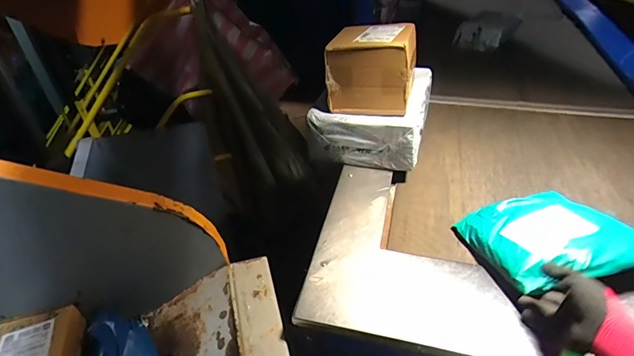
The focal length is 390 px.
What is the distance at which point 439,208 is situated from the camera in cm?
78.4

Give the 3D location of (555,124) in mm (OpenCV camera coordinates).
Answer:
(596, -135, 964)

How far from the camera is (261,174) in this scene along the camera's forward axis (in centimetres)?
165.1

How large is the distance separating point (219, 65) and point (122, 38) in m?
0.890

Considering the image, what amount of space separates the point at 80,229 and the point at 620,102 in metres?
1.221

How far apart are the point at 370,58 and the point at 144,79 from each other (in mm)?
1760

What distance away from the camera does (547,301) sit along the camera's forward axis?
1.754 feet

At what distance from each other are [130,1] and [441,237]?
1.895 meters

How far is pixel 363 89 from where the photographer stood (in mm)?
759

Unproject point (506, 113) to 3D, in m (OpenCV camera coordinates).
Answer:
(0.519, -0.176, 1.056)

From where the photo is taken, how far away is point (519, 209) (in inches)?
26.25

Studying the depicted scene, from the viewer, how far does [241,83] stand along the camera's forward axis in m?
1.493

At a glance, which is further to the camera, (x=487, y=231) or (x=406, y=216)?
(x=406, y=216)

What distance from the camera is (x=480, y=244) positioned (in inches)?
25.51

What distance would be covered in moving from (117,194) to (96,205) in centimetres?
3.2

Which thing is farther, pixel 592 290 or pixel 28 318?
pixel 28 318

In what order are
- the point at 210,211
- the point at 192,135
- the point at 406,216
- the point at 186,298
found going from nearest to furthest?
the point at 186,298 < the point at 406,216 < the point at 192,135 < the point at 210,211

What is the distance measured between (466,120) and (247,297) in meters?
0.723

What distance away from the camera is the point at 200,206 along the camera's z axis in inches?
63.84

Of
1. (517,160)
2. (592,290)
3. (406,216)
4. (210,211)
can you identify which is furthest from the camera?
(210,211)

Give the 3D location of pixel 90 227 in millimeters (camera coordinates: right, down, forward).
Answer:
(-338, 74, 576)

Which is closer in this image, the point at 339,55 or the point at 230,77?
the point at 339,55

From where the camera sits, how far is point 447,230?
0.746 m
